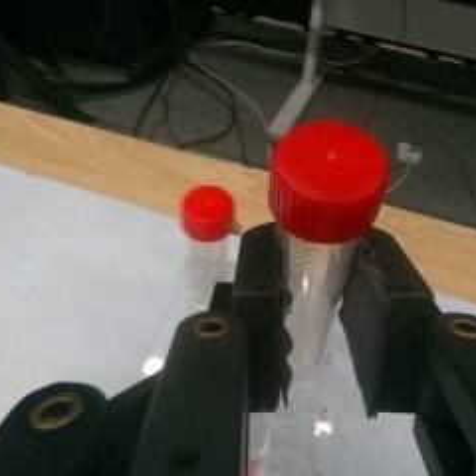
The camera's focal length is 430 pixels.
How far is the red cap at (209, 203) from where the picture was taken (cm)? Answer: about 16.4 centimeters
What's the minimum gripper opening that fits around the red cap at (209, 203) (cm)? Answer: about 1.9 centimeters
